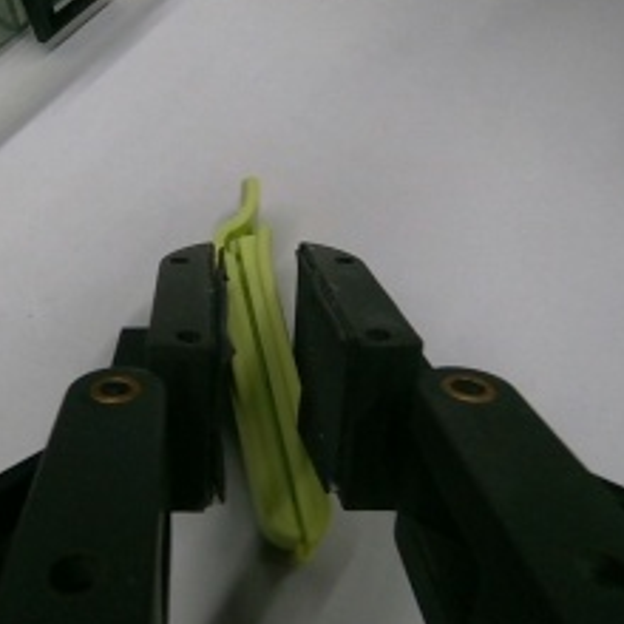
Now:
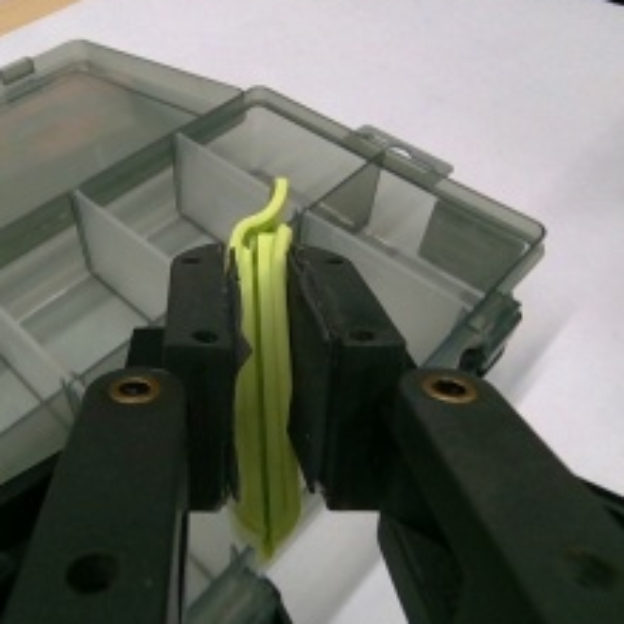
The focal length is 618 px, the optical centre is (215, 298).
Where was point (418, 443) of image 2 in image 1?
on the gripper
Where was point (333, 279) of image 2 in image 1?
on the gripper
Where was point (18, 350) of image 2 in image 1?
out of view
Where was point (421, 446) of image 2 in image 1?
on the gripper
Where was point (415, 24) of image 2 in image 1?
out of view
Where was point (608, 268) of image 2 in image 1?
out of view
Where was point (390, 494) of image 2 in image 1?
on the gripper
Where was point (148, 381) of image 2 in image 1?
on the gripper
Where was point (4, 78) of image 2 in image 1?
out of view
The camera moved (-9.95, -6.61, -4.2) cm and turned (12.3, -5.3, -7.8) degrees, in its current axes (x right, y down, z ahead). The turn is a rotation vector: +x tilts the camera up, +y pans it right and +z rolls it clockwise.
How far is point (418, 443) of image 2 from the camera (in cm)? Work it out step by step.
Match in image 1: it moves with the camera, so can't triangulate
Estimated depth: about 6.7 cm
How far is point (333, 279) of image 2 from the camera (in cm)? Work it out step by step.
Match in image 1: it moves with the camera, so can't triangulate
Estimated depth: about 9.2 cm
